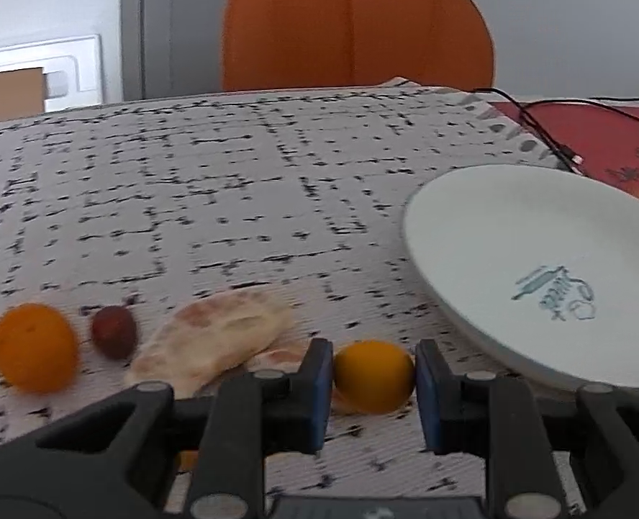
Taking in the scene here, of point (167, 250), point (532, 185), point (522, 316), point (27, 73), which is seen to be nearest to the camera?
point (522, 316)

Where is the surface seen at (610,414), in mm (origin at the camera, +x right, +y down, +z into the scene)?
(49, 28, 80)

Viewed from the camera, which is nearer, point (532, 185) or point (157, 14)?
point (532, 185)

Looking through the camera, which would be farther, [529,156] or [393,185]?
[529,156]

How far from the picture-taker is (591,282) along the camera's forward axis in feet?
0.998

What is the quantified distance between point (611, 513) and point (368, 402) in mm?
80

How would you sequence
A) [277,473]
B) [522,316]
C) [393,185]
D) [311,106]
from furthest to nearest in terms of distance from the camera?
[311,106] → [393,185] → [522,316] → [277,473]

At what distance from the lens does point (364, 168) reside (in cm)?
40.8

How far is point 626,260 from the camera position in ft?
1.029

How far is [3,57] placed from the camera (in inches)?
53.82

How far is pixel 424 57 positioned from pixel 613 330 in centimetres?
68.2

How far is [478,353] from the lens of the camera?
261mm

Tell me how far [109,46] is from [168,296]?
59.60 inches

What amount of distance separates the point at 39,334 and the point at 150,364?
5.2 cm

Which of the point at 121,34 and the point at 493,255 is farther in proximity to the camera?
the point at 121,34

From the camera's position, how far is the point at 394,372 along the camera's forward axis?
0.131 meters

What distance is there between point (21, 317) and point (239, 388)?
0.532ft

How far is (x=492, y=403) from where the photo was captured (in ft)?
0.296

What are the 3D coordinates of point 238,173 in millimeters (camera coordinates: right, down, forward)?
(-59, -61, 385)

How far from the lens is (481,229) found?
32.6 cm

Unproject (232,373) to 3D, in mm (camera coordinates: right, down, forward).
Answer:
(-40, 51, 235)

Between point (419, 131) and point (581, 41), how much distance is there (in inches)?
29.14

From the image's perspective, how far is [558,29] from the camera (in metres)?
1.011
